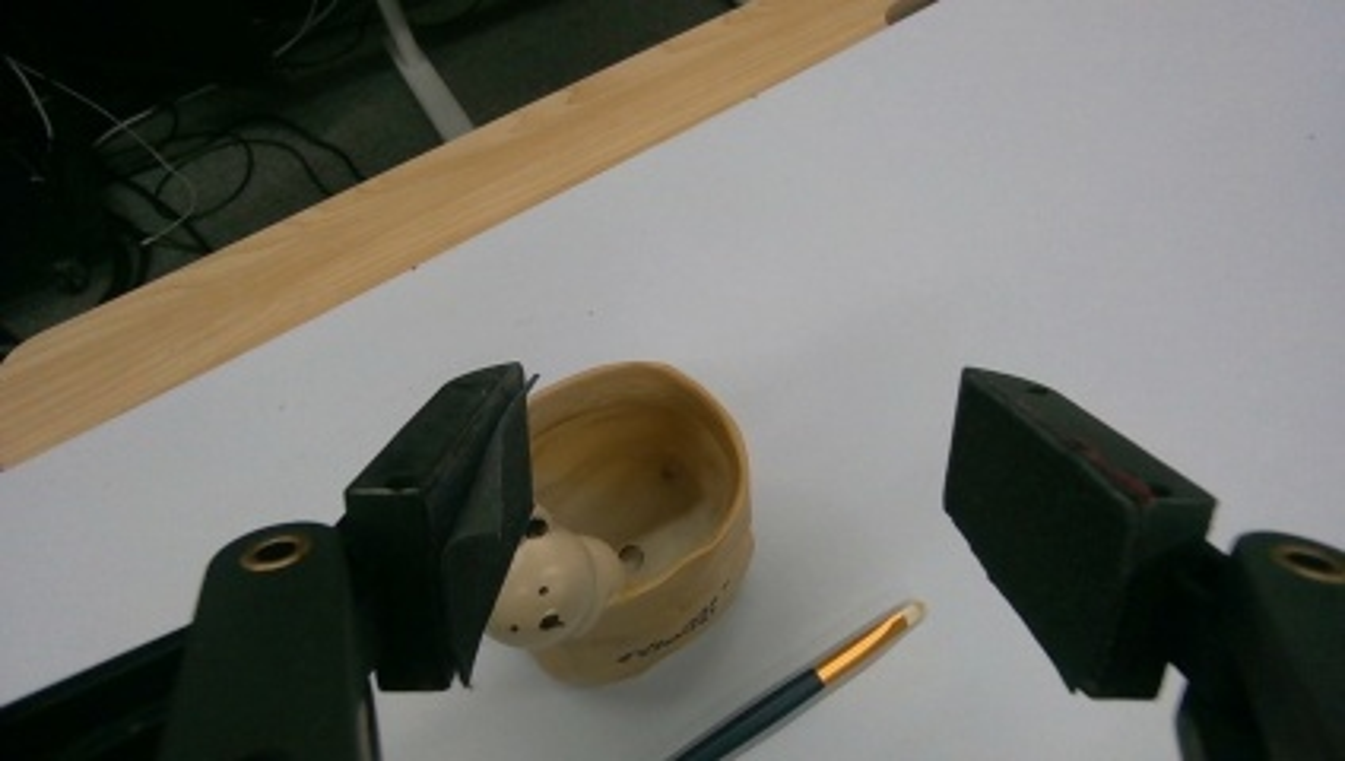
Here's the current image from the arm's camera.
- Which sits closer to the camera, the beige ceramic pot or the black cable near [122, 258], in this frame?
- The beige ceramic pot
